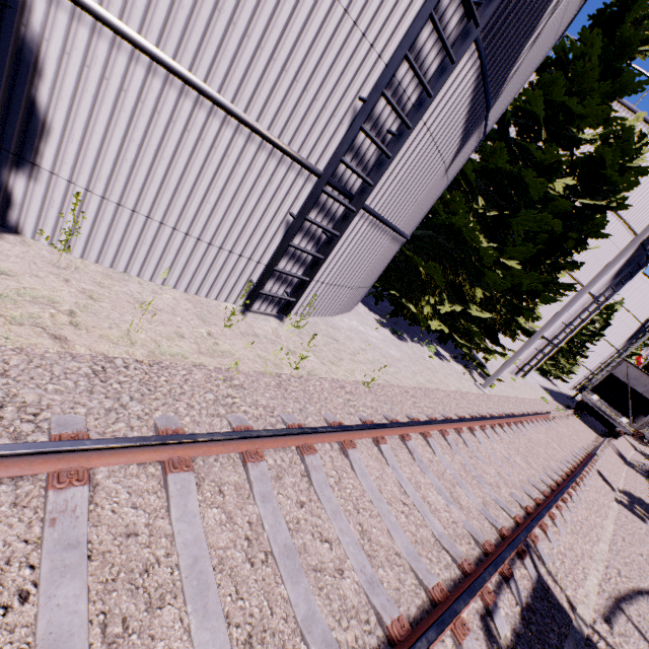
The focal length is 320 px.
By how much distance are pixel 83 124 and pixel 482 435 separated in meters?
9.35

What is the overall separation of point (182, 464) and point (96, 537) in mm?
723

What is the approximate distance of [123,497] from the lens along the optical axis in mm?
2436

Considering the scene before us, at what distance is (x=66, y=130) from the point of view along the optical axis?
3.83 m

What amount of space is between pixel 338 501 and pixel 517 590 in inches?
109

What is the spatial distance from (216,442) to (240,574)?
1.07 meters

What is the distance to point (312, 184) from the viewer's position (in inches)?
212

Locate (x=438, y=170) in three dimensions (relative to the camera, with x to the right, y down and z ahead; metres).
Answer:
(2.61, -3.51, 7.41)

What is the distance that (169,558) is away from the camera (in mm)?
2311

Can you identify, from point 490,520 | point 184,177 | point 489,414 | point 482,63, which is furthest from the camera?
point 489,414

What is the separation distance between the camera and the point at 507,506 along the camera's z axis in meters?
5.73

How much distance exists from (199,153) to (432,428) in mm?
6097

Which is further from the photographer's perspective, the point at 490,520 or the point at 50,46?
the point at 490,520

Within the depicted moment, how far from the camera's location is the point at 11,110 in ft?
11.9

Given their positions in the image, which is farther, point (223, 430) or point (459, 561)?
point (459, 561)

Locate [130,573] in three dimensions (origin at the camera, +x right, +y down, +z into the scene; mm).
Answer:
(-1275, 1635, 2131)

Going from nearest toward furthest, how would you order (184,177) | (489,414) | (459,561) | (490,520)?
(459,561) < (184,177) < (490,520) < (489,414)

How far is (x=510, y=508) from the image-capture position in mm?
5789

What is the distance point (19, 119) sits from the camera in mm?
3684

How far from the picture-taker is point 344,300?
8.77 meters

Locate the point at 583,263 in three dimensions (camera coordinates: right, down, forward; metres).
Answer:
(9.81, -2.32, 12.29)

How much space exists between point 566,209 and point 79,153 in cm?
1332

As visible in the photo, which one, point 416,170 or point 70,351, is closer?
point 70,351
